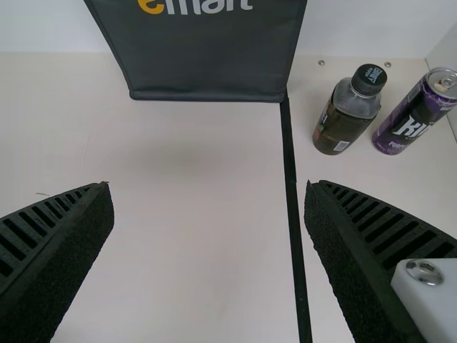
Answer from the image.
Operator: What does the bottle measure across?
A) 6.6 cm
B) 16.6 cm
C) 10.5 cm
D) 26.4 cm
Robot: A)
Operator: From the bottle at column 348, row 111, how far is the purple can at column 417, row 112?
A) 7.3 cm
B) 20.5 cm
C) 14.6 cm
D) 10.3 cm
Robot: D)
